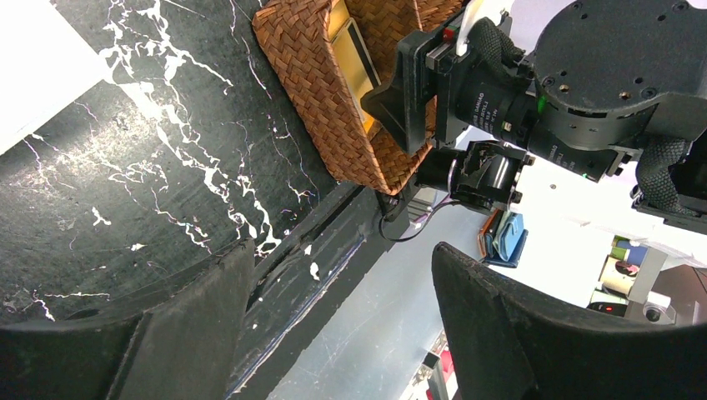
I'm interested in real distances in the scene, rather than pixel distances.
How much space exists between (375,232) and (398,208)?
52 millimetres

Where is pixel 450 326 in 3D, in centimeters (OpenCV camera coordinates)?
(3.6, 4.3, 12.5)

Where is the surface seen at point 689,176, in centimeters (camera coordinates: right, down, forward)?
(17.5, -1.4, 18.2)

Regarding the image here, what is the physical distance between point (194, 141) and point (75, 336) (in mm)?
241

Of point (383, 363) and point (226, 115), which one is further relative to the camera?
point (383, 363)

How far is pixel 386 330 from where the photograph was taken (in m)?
0.604

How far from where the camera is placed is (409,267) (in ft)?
1.989

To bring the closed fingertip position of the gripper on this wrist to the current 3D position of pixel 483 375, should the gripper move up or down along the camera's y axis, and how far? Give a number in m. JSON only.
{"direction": "down", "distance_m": 0.028}

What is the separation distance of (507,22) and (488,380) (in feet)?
0.807

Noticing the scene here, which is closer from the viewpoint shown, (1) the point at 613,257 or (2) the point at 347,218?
(2) the point at 347,218

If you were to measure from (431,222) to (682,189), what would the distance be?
44.1 centimetres

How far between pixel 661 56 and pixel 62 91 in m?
0.291

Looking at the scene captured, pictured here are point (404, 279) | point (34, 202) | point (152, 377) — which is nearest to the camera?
point (152, 377)

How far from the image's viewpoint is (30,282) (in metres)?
0.217

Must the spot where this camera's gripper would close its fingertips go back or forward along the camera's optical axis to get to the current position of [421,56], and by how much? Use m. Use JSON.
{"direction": "forward", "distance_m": 0.078}

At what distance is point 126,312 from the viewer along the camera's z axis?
0.245ft

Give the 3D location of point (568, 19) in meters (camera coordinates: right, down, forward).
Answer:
(0.096, -0.080, 0.155)

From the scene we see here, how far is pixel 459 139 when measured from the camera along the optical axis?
0.513 metres

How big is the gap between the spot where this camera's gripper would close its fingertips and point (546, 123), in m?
0.124

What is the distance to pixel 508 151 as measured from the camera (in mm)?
428

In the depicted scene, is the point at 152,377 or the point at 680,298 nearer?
the point at 152,377

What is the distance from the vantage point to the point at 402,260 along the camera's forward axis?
22.77 inches

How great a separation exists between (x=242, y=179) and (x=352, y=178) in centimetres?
11.4

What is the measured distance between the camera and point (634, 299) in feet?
2.584

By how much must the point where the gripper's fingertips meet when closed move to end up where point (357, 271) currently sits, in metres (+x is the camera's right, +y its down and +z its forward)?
(0.016, 0.073, 0.336)

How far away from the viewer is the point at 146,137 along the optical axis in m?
0.245

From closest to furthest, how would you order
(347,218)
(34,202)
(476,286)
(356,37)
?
(476,286), (34,202), (356,37), (347,218)
